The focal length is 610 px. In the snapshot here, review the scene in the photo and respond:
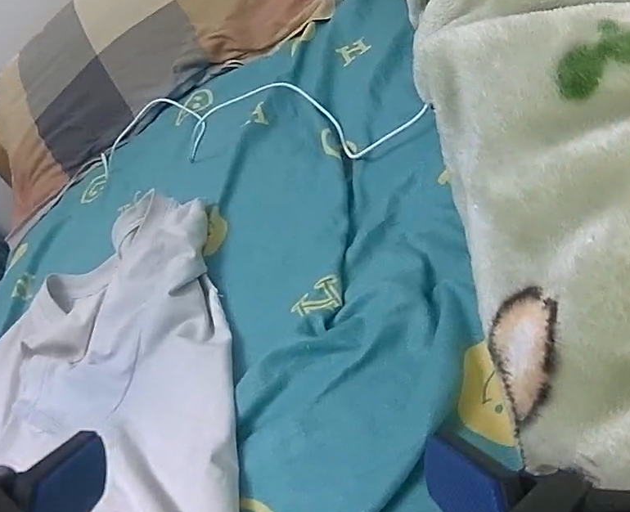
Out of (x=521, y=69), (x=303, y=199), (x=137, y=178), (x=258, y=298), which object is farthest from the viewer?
(x=137, y=178)

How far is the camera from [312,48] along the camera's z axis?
2.645 feet

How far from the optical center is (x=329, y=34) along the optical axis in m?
0.765

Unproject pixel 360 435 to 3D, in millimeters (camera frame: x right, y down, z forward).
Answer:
(27, 101, 335)

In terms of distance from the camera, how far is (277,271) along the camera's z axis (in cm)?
48.8

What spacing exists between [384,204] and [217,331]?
0.168 m

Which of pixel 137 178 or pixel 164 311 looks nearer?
pixel 164 311

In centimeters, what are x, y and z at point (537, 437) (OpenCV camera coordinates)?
(6.9, 5.4, 17.1)

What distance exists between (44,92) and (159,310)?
0.750m

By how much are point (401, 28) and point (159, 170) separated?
359 millimetres

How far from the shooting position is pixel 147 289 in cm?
50.8

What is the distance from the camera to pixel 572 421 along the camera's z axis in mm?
157

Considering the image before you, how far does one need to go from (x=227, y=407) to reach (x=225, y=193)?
0.293m

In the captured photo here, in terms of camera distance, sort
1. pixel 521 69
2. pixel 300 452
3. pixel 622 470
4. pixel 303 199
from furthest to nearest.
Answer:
1. pixel 303 199
2. pixel 300 452
3. pixel 521 69
4. pixel 622 470

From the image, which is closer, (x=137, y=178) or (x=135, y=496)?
(x=135, y=496)

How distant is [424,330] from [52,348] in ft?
1.197

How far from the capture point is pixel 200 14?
96.4 centimetres

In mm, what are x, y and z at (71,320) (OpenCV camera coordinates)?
(-233, 60, 548)

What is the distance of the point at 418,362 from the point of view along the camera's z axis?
36.3cm

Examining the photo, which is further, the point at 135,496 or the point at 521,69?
the point at 135,496

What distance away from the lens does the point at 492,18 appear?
0.834 ft

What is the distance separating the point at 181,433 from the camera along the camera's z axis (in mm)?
382

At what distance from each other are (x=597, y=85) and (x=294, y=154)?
0.452m
